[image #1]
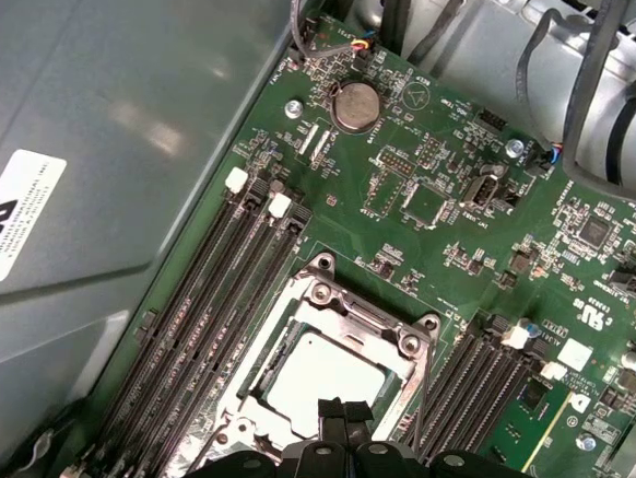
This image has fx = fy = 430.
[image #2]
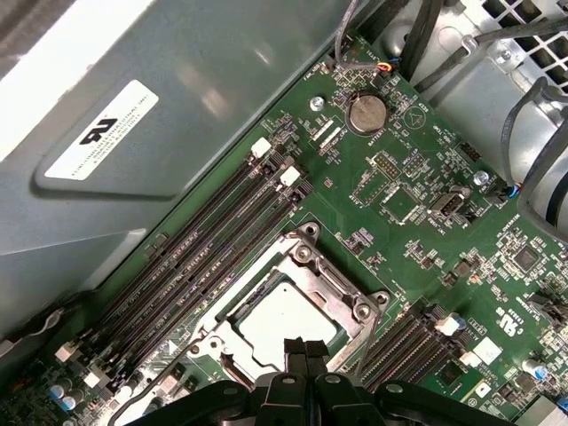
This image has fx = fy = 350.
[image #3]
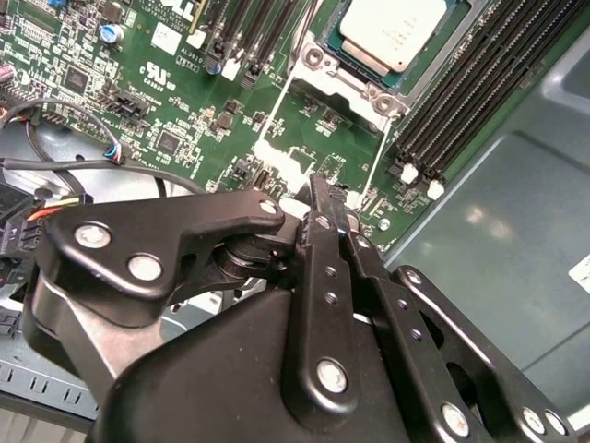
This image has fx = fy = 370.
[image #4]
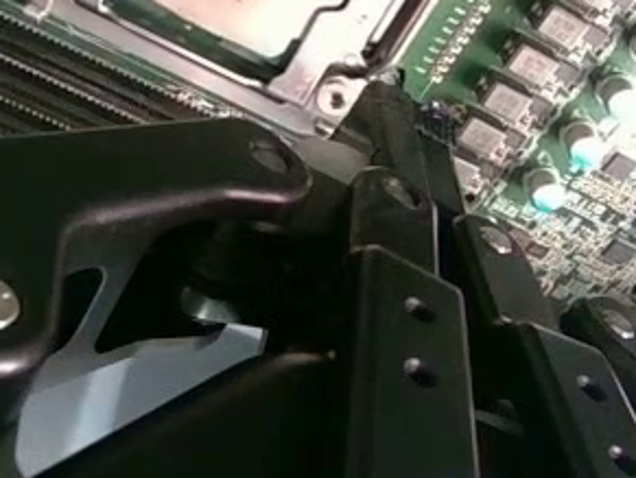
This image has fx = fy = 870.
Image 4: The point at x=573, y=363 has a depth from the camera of 9.7 cm.
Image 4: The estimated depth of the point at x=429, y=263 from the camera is 10.8 cm.
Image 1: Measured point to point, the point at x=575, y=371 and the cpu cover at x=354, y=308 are 10.9 cm apart.
